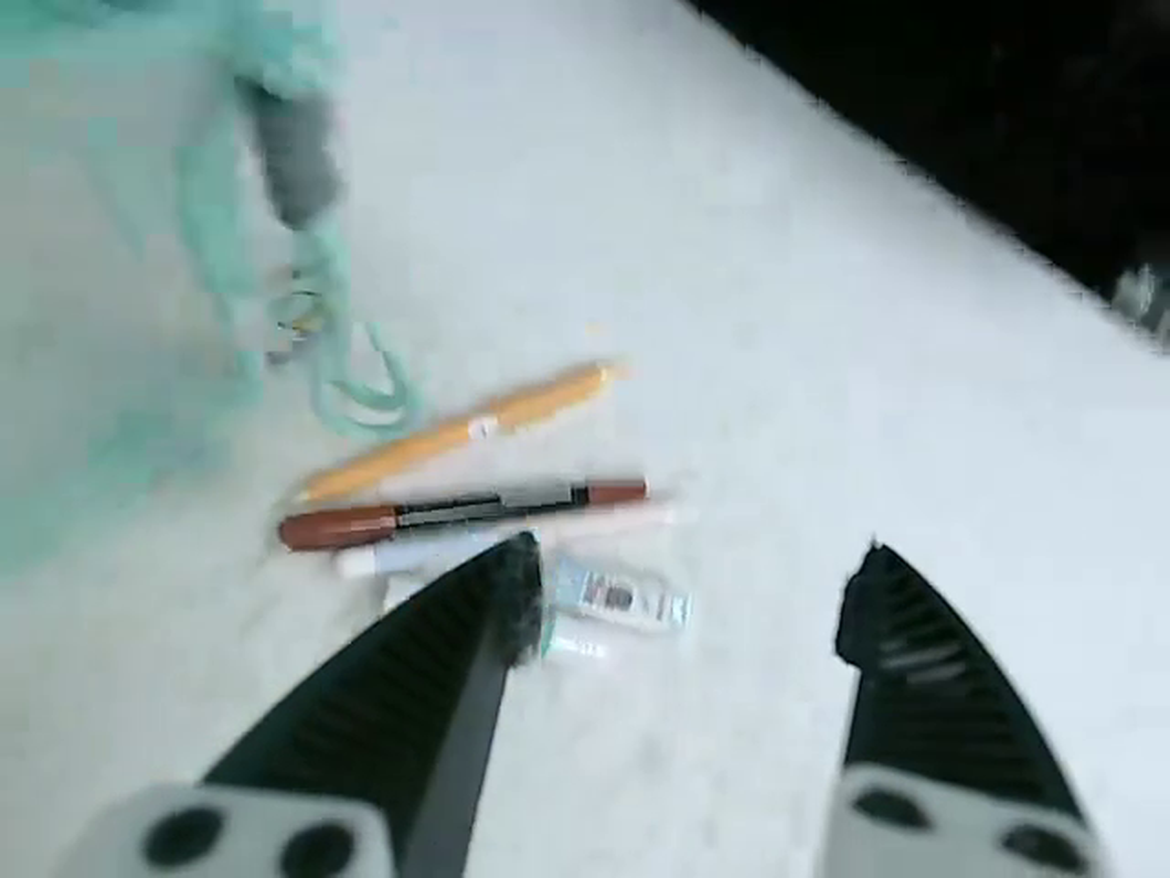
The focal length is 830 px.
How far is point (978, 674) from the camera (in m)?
0.101
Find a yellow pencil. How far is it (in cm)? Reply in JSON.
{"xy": [525, 406], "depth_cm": 35.0}
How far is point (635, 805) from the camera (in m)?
0.310
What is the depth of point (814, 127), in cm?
45.1
